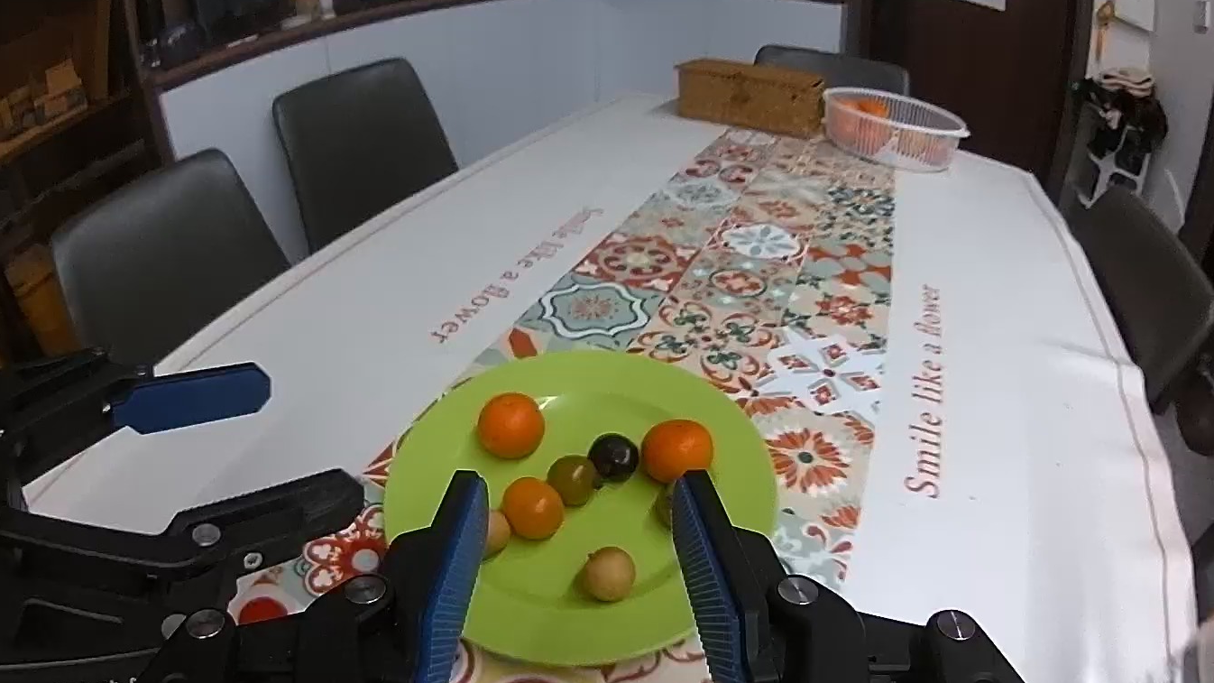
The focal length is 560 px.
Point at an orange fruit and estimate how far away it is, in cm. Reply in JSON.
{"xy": [509, 423], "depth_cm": 31.7}
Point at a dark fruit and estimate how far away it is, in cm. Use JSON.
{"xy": [614, 456], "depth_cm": 30.3}
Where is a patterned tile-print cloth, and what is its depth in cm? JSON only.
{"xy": [764, 248], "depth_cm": 53.6}
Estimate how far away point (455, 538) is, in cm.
10.0
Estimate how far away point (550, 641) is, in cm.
22.4
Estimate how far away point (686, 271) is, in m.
0.509
